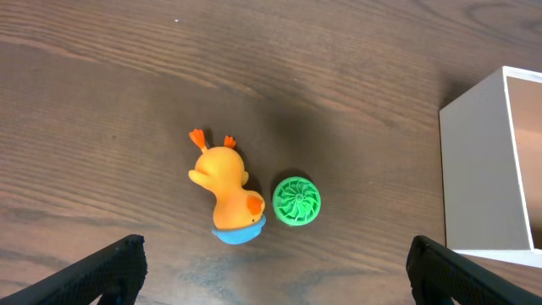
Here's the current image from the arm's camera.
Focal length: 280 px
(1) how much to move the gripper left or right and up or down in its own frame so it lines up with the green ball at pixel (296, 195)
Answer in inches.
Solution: Right 1.0 in; down 3.8 in.
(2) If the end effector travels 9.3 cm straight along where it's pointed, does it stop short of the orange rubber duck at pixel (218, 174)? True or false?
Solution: True.
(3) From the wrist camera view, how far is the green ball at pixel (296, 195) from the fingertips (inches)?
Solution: Around 7.7 in.
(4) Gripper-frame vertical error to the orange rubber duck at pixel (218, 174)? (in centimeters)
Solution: Down 6.7 cm.
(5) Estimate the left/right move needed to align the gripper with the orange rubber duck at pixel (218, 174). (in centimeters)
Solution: Left 5.3 cm.
